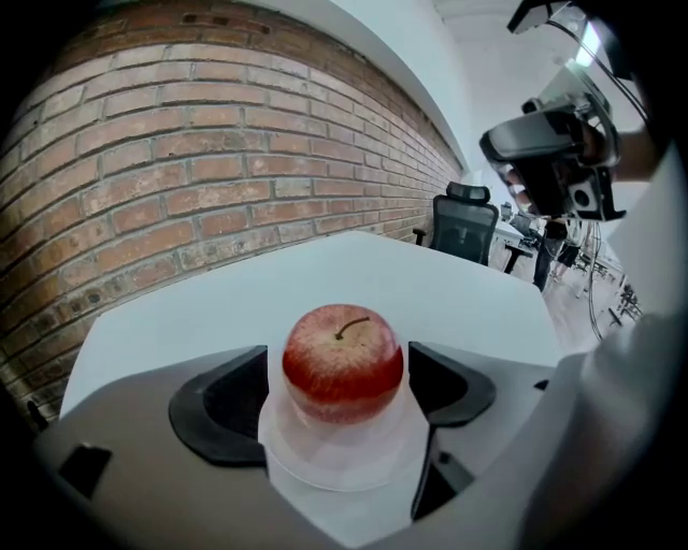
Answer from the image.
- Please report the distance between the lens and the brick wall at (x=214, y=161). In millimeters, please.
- It's 237 mm away.
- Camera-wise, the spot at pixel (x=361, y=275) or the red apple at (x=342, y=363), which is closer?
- Should be the red apple at (x=342, y=363).
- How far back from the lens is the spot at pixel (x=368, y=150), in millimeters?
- About 523 mm from the camera.
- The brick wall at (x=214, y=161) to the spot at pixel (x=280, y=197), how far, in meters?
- 0.171 m or so.
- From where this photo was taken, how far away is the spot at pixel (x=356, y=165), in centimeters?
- The spot at pixel (x=356, y=165) sits about 51.0 cm away.
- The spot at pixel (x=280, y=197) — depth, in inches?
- Somewhere near 14.6 in.
